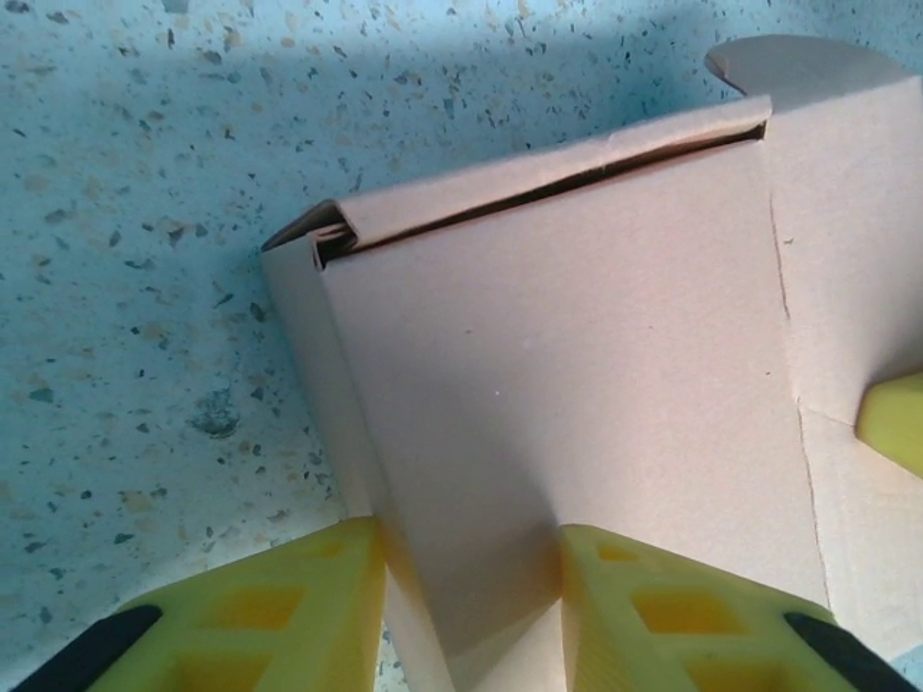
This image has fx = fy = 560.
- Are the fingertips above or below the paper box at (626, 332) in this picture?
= below
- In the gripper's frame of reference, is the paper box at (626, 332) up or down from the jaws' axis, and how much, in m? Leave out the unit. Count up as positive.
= 0.031
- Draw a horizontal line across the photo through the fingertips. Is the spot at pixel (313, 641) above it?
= no
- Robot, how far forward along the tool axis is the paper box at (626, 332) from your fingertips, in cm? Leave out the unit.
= 2.1
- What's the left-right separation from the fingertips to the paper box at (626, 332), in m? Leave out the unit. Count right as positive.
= 0.027
